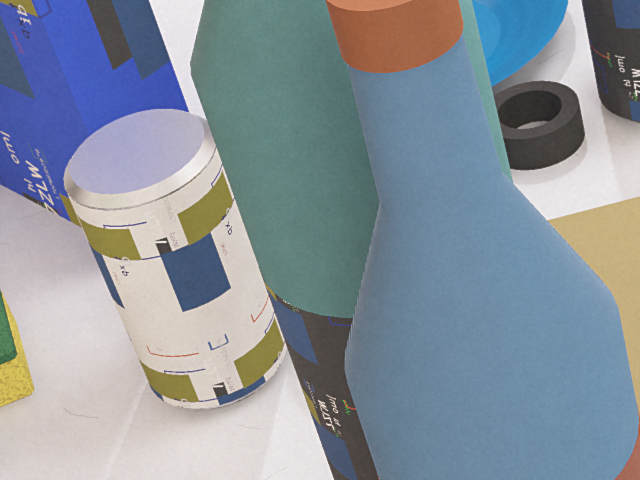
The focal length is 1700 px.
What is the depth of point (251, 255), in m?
0.726
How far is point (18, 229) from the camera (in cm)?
89.9
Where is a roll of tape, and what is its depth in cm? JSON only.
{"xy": [546, 136], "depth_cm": 81.5}
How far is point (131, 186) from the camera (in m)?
0.680
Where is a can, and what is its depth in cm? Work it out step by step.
Position in the image: (176, 258)
Edges: (122, 117), (225, 405)
Apparent size = √((225 - 122)² + (405 - 117)²) = 306 px
Actual size ≈ 13.3 cm
Distance from the camera = focal length · actual size / apparent size = 1700 · 13.3 / 306 = 73.9 cm
